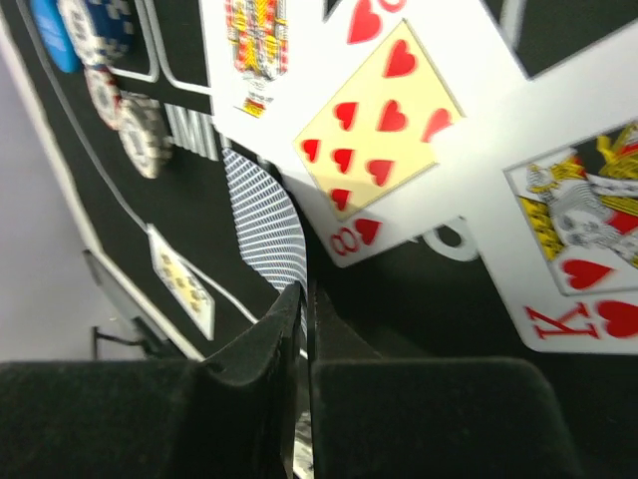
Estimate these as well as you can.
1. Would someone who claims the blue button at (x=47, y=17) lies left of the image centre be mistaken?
No.
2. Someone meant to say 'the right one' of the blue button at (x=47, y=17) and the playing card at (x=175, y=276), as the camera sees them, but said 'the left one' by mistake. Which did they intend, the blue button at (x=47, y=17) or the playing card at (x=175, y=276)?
The playing card.
